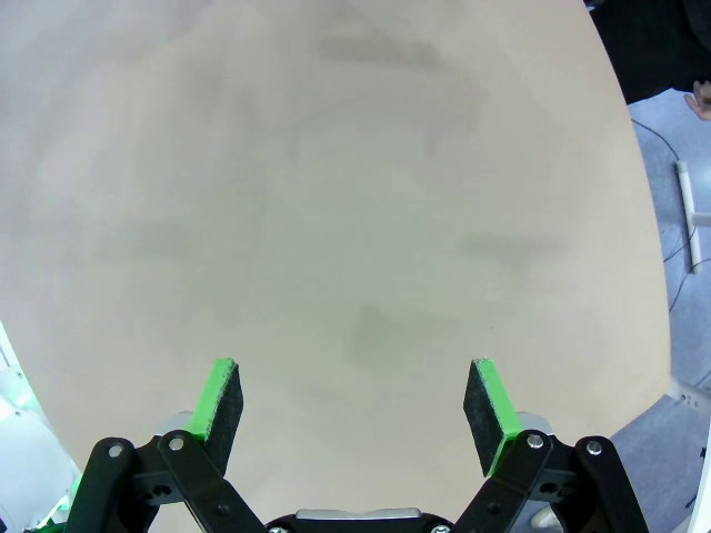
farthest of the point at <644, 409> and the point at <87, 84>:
the point at <644, 409>
